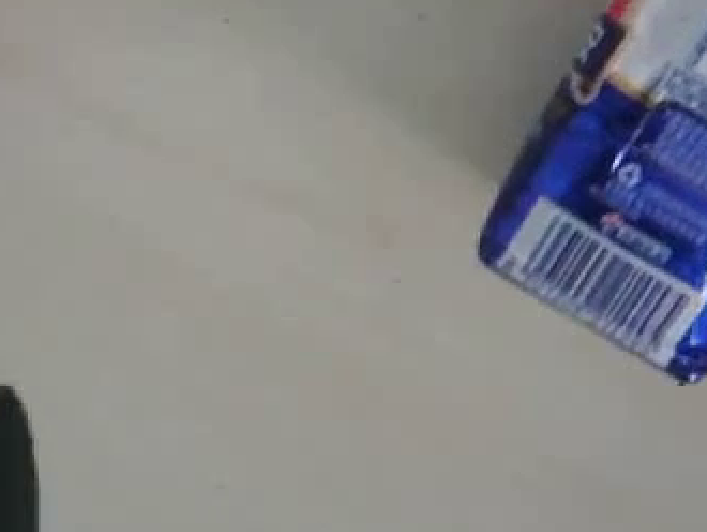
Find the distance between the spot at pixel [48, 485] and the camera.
Approximately 27.3 centimeters
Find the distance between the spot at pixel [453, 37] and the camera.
Approximately 21.5 centimeters
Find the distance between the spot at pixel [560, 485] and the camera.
Approximately 23.5 centimeters
